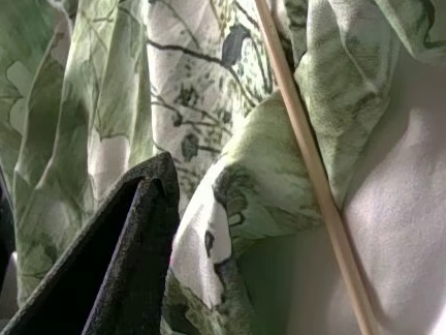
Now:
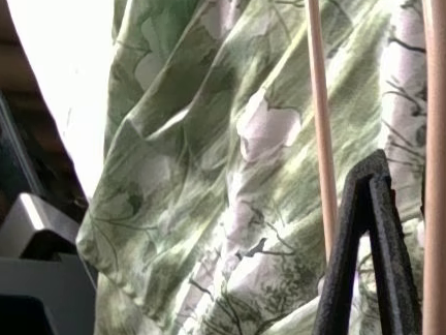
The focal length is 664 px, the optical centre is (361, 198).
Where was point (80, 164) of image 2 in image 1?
hidden
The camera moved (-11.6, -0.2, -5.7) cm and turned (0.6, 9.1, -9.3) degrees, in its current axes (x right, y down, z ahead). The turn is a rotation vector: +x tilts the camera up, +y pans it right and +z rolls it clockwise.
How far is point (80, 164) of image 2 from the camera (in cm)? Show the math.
In image 1: hidden, so can't triangulate
Depth by eye ≈ 57.2 cm
